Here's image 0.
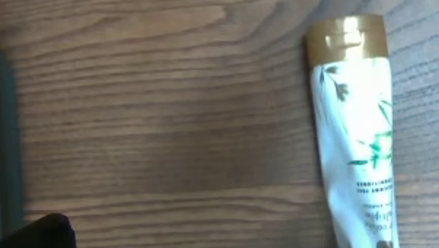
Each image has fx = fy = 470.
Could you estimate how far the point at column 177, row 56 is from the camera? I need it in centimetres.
Maybe 33.2cm.

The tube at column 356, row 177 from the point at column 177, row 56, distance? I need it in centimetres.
I'd say 14.9cm.

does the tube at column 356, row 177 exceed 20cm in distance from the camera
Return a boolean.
true

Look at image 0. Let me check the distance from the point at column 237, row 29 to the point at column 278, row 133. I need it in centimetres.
The distance is about 7.5cm.

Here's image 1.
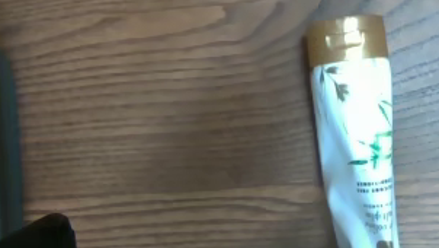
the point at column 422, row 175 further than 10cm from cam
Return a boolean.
true

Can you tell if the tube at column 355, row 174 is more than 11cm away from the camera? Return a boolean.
true

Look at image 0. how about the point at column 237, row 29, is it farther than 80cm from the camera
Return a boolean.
false

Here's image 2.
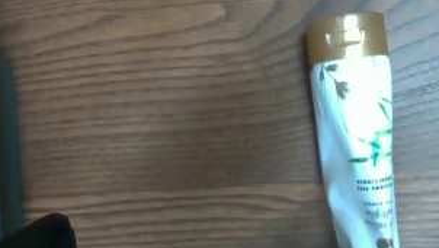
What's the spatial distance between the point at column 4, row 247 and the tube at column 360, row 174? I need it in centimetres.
approx 20.0cm

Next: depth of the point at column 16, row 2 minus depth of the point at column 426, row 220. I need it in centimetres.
By about 6.9cm.

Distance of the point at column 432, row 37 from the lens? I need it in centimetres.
The depth is 28.5cm.

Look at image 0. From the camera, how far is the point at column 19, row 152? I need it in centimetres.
That's 36.4cm.

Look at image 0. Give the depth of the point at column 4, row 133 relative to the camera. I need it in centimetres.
I'd say 35.2cm.

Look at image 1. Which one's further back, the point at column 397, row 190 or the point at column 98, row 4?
Probably the point at column 98, row 4.

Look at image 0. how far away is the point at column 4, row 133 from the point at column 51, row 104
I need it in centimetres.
It comes to 3.4cm.

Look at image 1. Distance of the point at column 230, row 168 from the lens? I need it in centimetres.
32.5cm.

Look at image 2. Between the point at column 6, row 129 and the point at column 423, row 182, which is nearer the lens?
The point at column 423, row 182 is the nearer one.

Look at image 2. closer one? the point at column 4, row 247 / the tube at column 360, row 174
The point at column 4, row 247 is closest.

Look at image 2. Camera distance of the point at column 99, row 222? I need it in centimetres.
Estimated at 35.0cm.

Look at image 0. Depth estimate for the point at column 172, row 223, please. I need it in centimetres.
Its depth is about 33.7cm.

